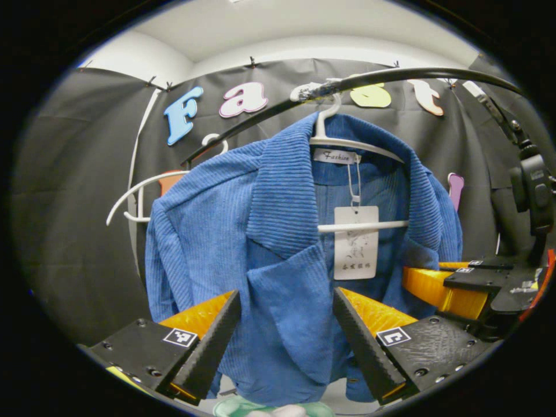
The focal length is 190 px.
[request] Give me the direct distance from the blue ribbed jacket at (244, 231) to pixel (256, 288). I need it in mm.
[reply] 56 millimetres
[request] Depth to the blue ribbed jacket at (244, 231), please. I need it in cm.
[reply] 15.3 centimetres
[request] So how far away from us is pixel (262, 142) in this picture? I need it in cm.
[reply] 16.5 centimetres
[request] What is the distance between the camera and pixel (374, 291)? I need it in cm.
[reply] 16.9 centimetres
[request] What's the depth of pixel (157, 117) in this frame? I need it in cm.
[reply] 68.7 centimetres
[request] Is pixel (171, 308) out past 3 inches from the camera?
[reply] Yep
